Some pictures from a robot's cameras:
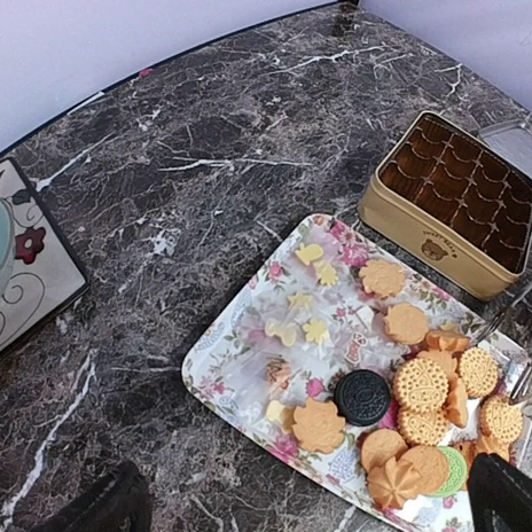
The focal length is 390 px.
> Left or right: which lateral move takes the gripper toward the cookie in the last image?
right
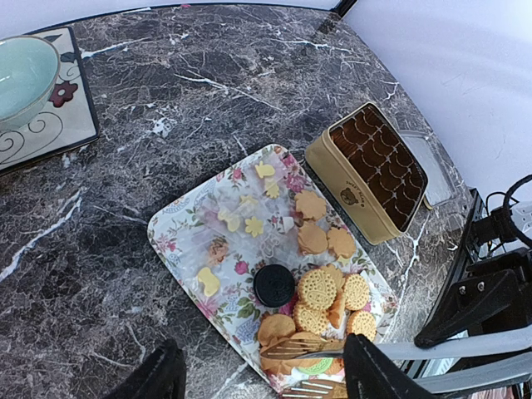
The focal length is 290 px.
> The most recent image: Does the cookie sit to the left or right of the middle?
right
